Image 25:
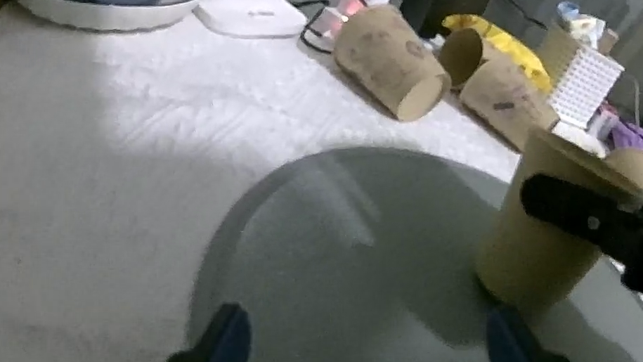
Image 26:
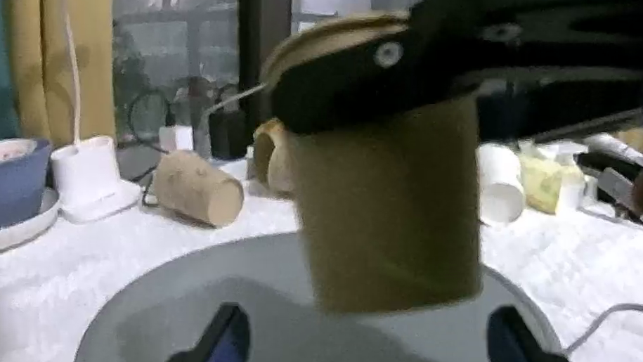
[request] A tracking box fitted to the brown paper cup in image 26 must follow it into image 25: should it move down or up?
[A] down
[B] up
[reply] [B]
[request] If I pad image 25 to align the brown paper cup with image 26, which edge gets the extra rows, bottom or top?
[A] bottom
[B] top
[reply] [B]
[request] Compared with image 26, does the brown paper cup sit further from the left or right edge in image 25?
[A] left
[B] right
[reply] [A]
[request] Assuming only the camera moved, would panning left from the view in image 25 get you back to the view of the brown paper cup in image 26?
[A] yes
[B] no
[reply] [B]
